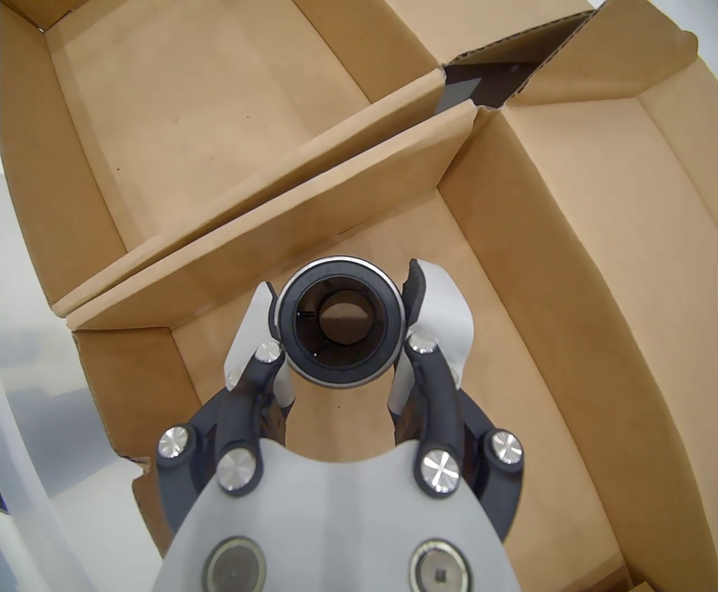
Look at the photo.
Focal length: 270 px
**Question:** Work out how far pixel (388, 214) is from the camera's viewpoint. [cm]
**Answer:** 17.7

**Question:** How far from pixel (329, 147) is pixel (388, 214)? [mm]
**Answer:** 70

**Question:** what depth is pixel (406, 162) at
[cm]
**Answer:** 12.6

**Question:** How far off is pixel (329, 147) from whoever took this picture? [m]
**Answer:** 0.117

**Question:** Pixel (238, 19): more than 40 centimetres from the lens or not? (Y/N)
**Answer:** N

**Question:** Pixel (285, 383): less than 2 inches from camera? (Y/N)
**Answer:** N

